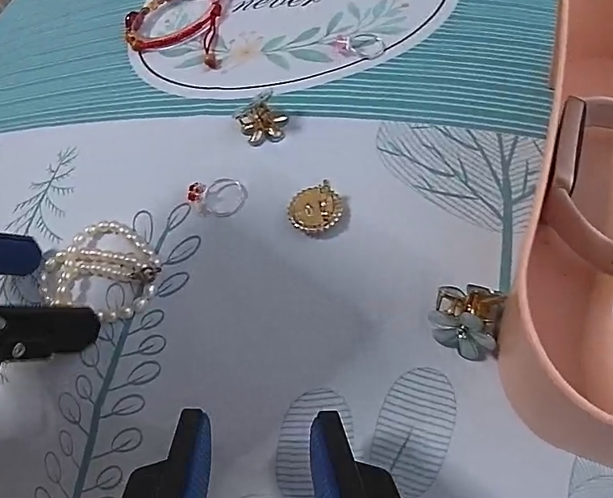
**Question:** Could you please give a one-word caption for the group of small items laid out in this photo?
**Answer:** Jewelry

**Question:** So how far away from us is the pink tray at pixel (x=544, y=269) in this picture? (in cm) Roughly is fine.
**Answer:** 15 centimeters.

**Question:** Is the gold round brooch at pixel (x=317, y=214) farther from the camera than the flower clip at pixel (x=465, y=321), or is it the other way around?
**Answer:** The gold round brooch.

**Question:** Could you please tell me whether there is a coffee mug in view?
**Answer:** No, there is no coffee mug in view.

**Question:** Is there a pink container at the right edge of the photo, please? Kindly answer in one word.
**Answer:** Yes

